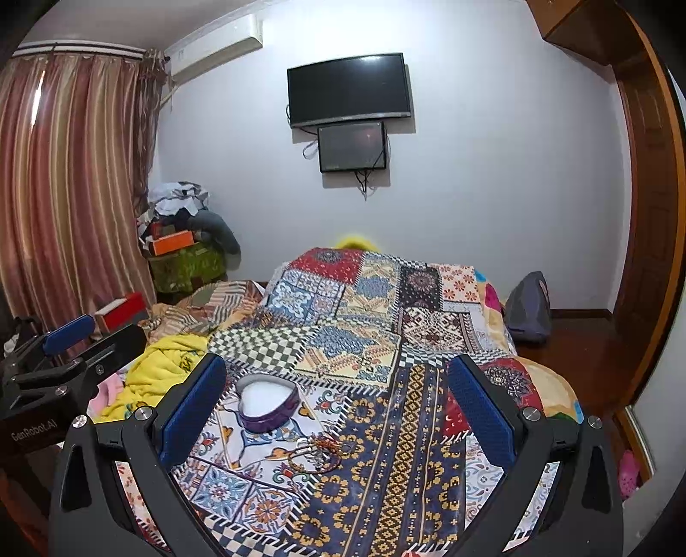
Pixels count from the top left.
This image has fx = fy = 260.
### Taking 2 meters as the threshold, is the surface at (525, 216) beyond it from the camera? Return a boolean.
False

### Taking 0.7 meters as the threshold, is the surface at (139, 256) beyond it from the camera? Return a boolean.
True

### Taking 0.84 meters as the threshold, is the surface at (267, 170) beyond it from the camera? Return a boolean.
True

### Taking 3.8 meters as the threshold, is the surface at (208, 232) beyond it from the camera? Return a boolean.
False

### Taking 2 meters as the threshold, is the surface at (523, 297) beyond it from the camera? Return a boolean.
False

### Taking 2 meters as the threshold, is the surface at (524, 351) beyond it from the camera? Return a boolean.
False

